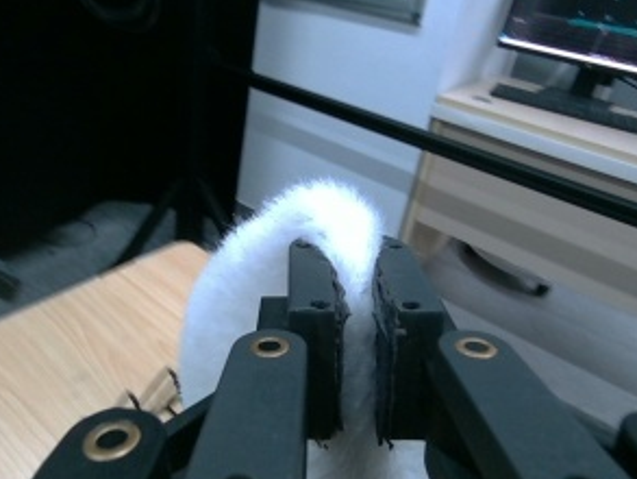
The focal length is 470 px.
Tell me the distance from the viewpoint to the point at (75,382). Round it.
52cm

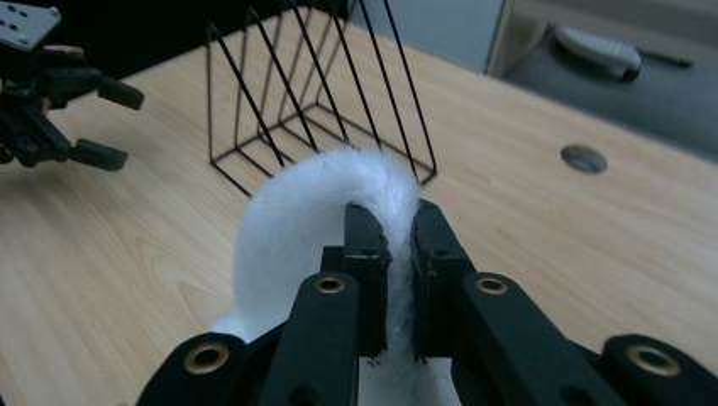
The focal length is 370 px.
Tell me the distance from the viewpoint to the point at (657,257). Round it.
32cm

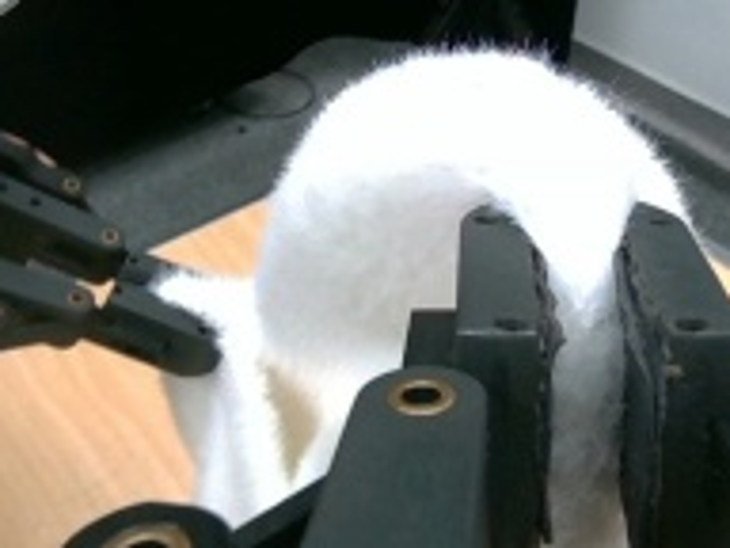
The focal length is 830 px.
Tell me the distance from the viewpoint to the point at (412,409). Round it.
7cm

